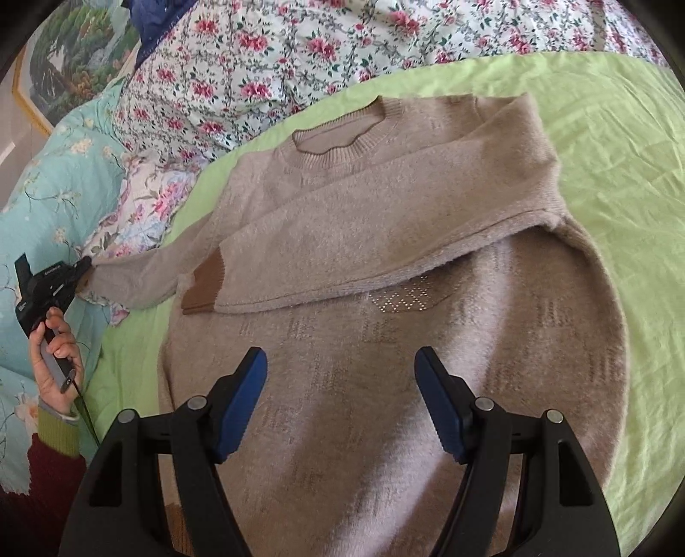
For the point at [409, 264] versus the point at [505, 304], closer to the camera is the point at [505, 304].
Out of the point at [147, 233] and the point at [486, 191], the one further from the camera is the point at [147, 233].
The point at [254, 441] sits 16.6 cm from the camera.
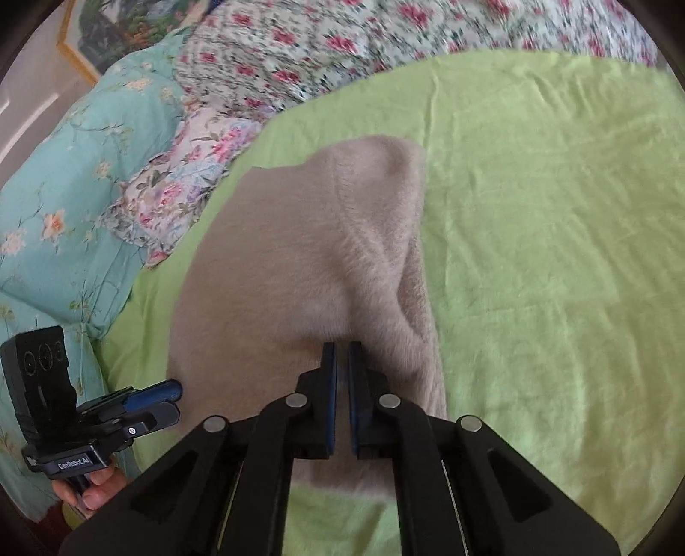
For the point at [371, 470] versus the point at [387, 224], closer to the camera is the point at [371, 470].
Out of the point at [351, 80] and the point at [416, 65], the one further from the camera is the point at [351, 80].
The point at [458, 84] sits 25.0 cm from the camera.
